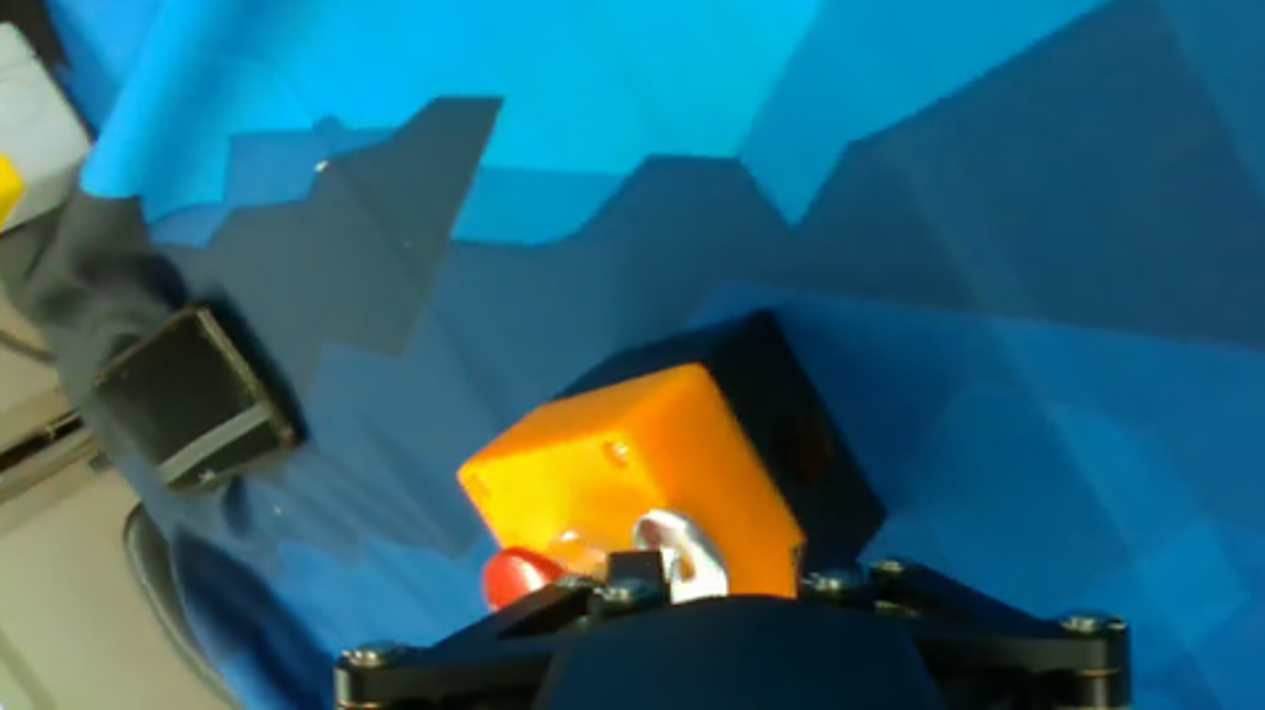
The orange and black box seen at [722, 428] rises 2.6 inches from the table.
